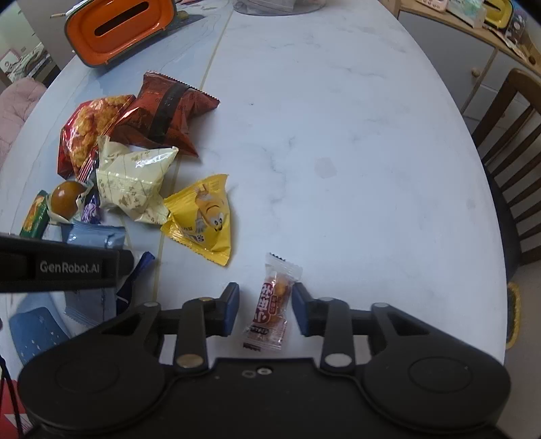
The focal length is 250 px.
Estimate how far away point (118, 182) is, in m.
0.169
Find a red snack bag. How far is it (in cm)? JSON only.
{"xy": [93, 118], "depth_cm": 18.7}
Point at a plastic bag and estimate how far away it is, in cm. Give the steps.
Pixel: (265, 331)
Edge pixels: (259, 350), (284, 260)
Size in pixels = √((284 - 259)² + (350 - 260)²) = 93 px
Real size ≈ 6.5 cm
Distance = focal length · real size / size in pixels = 250 · 6.5 / 93 = 17.5 cm
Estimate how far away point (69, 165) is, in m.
0.219
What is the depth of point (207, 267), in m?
0.182
